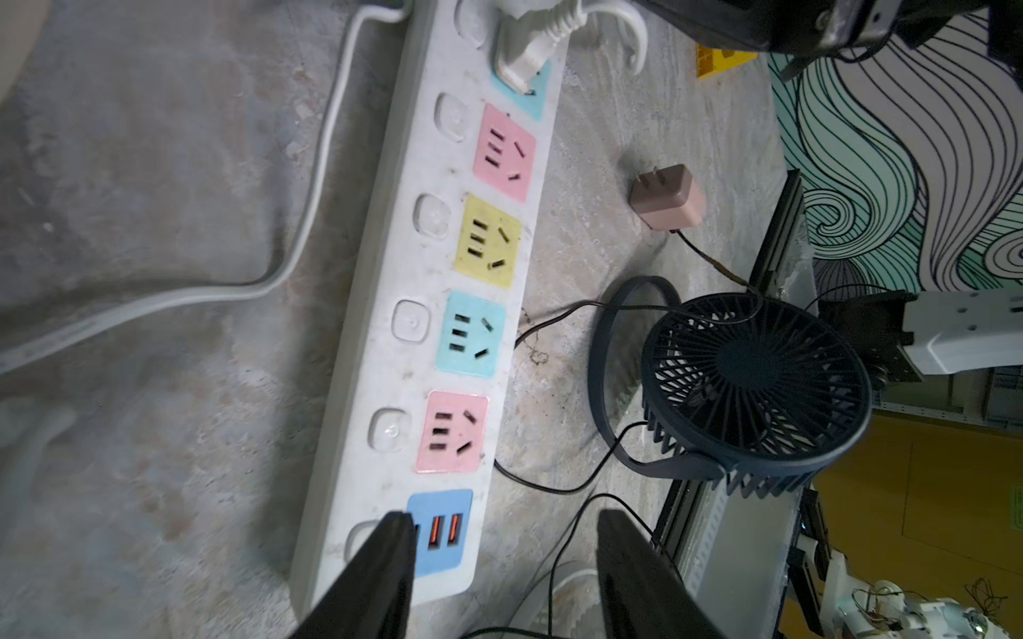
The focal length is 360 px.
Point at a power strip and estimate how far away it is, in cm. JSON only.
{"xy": [406, 447], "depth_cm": 14.7}
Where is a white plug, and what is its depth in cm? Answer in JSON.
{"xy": [530, 34], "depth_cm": 15.4}
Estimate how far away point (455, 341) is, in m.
0.158
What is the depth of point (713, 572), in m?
0.435
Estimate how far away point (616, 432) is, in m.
0.295
